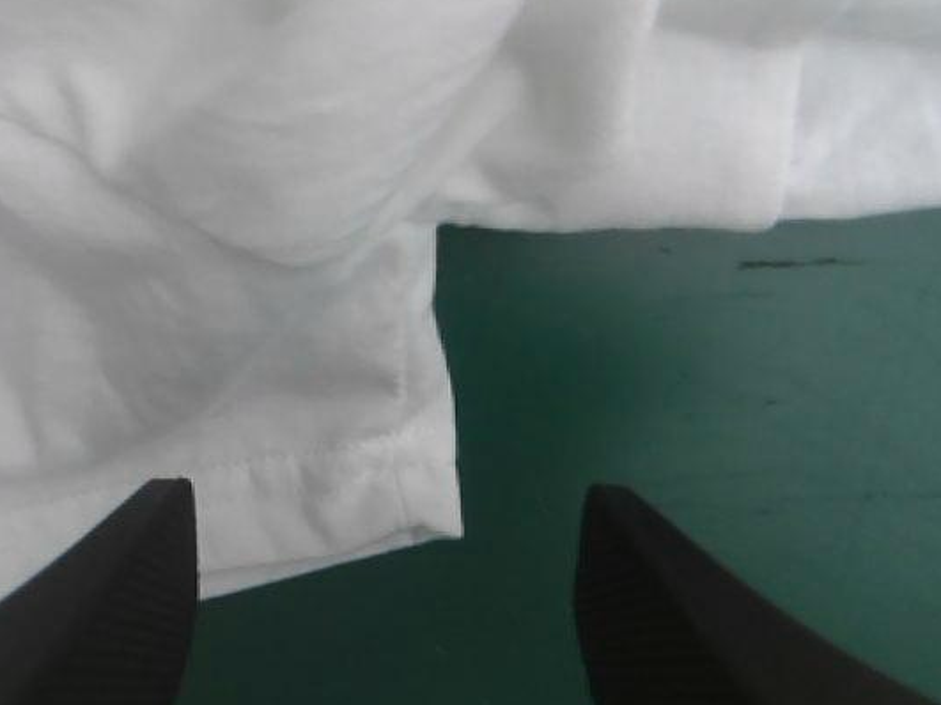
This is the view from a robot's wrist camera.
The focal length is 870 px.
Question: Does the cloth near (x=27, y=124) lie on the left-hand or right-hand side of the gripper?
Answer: left

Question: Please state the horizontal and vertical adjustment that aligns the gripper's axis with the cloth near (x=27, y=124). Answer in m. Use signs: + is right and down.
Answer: -0.061, -0.050

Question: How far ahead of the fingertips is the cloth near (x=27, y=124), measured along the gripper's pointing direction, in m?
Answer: 0.050

